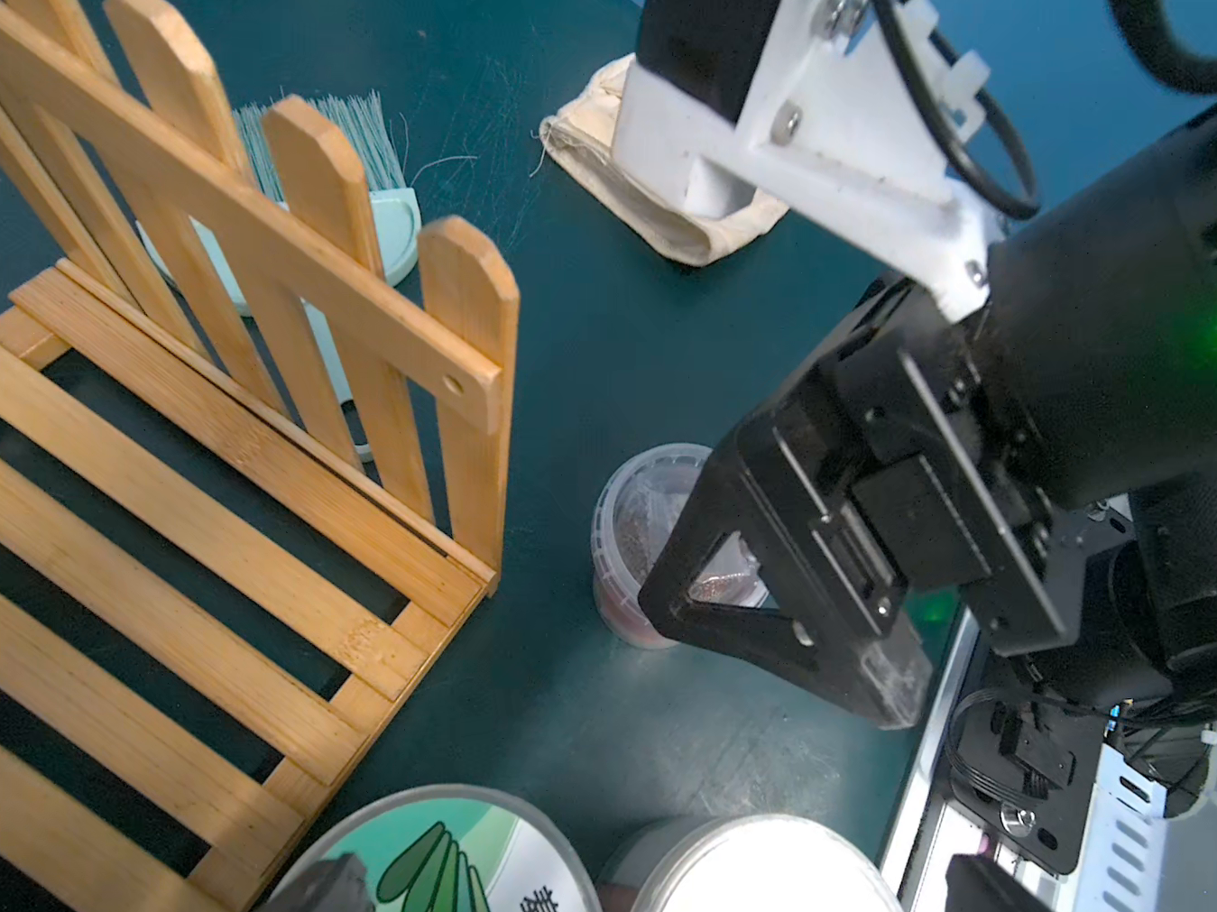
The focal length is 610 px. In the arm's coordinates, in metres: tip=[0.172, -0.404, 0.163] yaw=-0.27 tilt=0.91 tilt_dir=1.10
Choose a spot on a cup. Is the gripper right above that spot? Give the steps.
Cup: at (640, 538)
Going straight down, the gripper lands at: (588, 848)
Gap right in the picture ≈ 0.017 m
Gap up in the picture ≈ 0.087 m
Picture right, in the arm's axes = (cos(yaw), sin(yaw)) = (cos(-0.27), sin(-0.27)) = (0.964, -0.267)
Picture up, in the arm's axes = (-sin(yaw), cos(yaw)) = (0.267, 0.964)
Move = gap right × picture right + gap up × picture up = 0.017 × (0.964, -0.267) + 0.087 × (0.267, 0.964) = (0.040, 0.079) m
Target = tip + move = (0.172, -0.404) + (0.040, 0.079) = (0.212, -0.325) m
Distance to move = √(0.040² + 0.079²) = 0.089 m
Lined up (within 0.02 m)? 0.089 ≥ 0.02, so no
